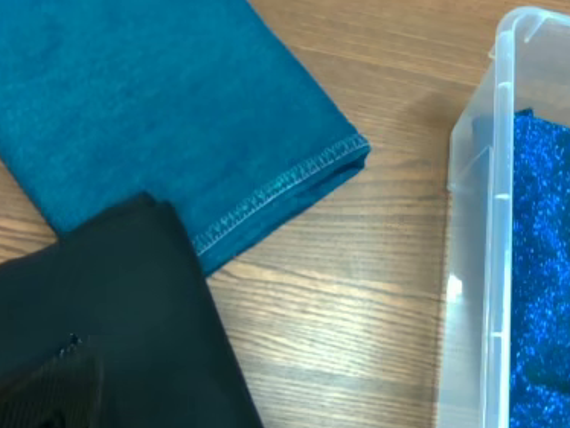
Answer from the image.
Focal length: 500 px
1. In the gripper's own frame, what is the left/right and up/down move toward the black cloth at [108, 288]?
Left: 13.2 cm and down: 10.6 cm.
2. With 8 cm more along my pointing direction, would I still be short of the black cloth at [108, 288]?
Yes.
